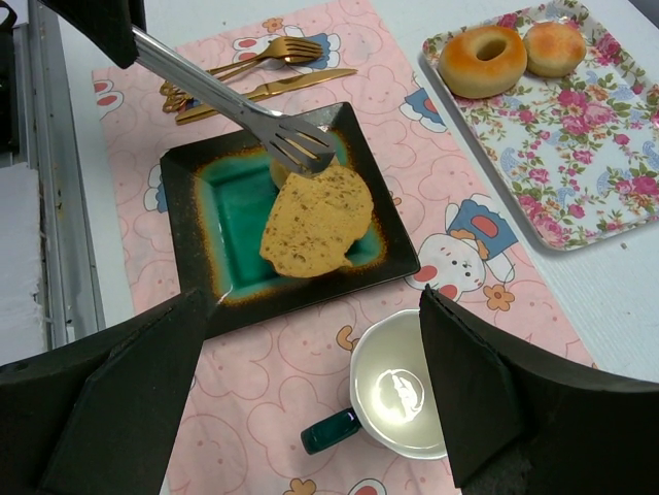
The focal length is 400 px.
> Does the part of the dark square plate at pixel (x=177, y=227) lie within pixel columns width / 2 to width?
No.
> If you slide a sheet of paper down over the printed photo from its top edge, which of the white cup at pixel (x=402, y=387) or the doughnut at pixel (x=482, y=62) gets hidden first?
The doughnut.
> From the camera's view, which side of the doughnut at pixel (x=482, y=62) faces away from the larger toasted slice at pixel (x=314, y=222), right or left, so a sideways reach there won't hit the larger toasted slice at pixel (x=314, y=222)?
Right.
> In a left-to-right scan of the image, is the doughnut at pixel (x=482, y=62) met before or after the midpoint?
After.
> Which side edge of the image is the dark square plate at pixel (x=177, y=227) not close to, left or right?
Right.
